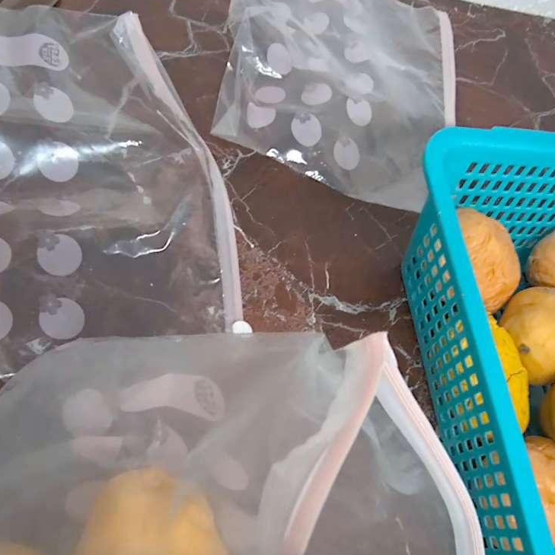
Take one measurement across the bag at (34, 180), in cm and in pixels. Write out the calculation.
True span ≈ 23.4 cm
Edges: (33, 7), (37, 356)
Span in pixels = sqrt((37 - 33)^2 + (356 - 7)^2) = 349 px
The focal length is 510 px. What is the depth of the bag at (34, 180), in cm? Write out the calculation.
Distance from the camera = focal length * true span / span in pixels = 510 * 23.4 / 349 = 34.2 cm
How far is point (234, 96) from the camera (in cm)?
40.6
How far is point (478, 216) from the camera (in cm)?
35.5
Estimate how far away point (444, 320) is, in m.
0.335
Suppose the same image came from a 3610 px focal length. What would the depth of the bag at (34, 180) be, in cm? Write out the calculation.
Distance from the camera = focal length * true span / span in pixels = 3610 * 23.4 / 349 = 242.0 cm
